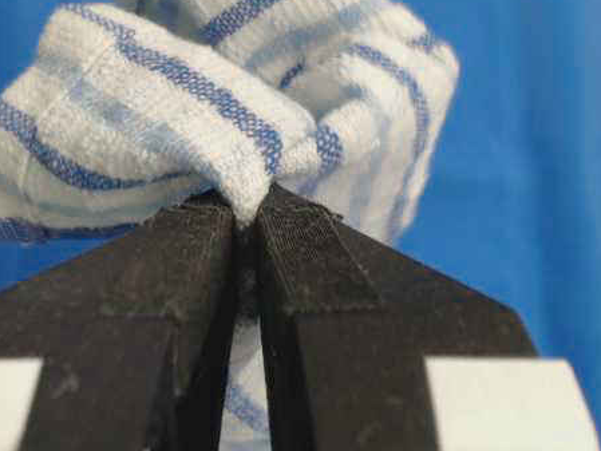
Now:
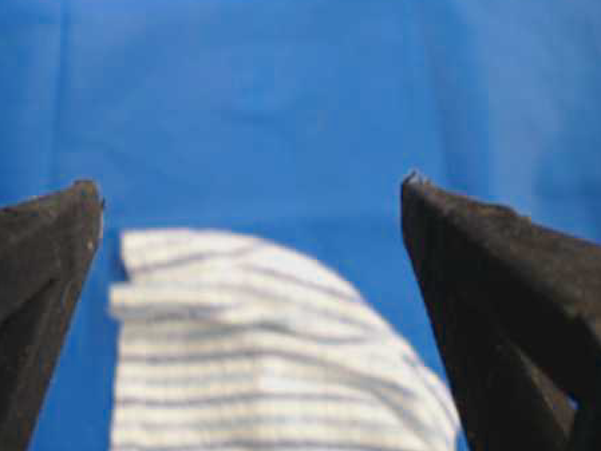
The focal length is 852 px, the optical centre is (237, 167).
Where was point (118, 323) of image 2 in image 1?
hidden
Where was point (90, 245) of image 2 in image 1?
on the gripper
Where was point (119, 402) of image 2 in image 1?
hidden
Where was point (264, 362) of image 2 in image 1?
hidden
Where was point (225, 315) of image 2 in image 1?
hidden
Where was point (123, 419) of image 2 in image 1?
hidden
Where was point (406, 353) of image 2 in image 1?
hidden
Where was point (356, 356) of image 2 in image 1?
hidden
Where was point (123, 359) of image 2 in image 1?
hidden
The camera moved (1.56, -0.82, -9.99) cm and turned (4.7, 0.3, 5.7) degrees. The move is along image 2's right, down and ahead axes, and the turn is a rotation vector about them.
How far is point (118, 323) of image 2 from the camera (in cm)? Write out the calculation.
Same point in image 1: hidden, so can't triangulate
Depth ≈ 53.5 cm
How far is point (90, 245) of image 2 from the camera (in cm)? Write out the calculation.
Same point in image 1: it moves with the camera, so can't triangulate
Depth ≈ 16.2 cm
